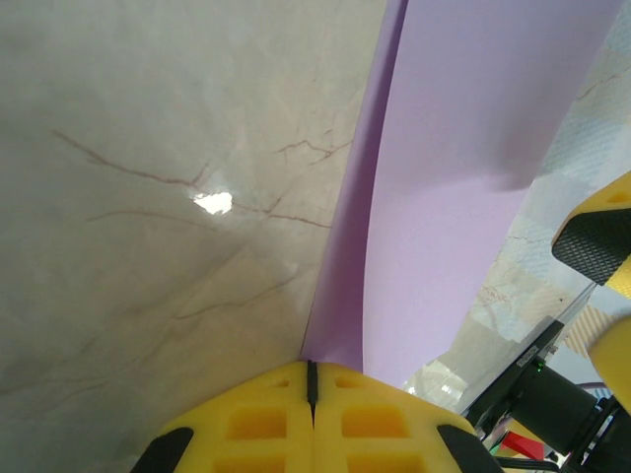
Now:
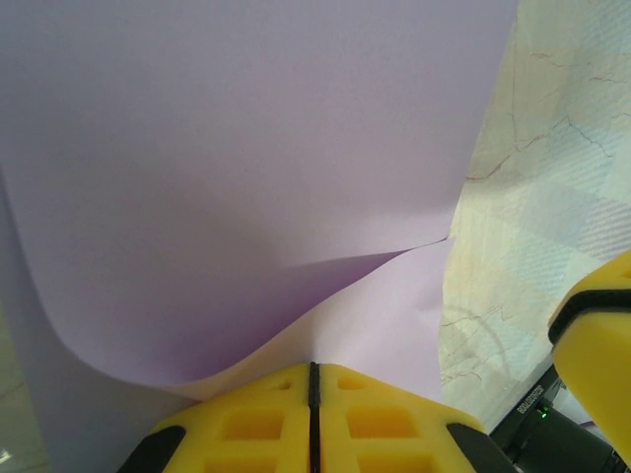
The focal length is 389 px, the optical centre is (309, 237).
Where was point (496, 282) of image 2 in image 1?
[550, 212]
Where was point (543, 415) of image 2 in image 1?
[538, 370]
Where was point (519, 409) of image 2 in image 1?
[517, 363]
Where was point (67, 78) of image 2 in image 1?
out of view
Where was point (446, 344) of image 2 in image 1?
[508, 259]
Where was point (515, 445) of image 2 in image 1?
[511, 396]
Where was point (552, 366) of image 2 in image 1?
[546, 330]
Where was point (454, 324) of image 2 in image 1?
[518, 240]
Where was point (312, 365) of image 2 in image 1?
on the gripper
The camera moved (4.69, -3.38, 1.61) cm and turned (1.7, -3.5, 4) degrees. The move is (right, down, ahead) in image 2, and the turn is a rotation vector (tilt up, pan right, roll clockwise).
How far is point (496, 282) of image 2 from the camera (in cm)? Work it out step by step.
In image 1: (550, 212)
Lens distortion: small
With the camera's turn undone = (550, 212) rotated by (-1.7, 3.5, -4) degrees = (582, 205)
Disparity in x = 582 - 496 = 86 px
Pixels from centre = 582 - 309 = 273 px
Depth = (focal length * move right - pixels from centre * move ahead) / disparity = (389 * 4.69 - 273 * 1.61) / 86 = (1824.41 - 439.53) / 86 = 1384.88 / 86 = 16.1 cm
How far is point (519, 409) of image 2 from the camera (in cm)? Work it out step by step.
In image 1: (517, 363)
Lens distortion: small
With the camera's turn undone = (517, 363) rotated by (-1.7, 3.5, -4) degrees = (560, 364)
Disparity in y = 364 - 409 = -45 px
Pixels from centre = 364 - 237 = 127 px
Depth = (focal length * move down - pixels from centre * move ahead) / disparity = (389 * (-3.38) - 127 * 1.61) / (-45) = (-1314.82 - 204.47) / (-45) = -1519.29 / (-45) = 33.8 cm
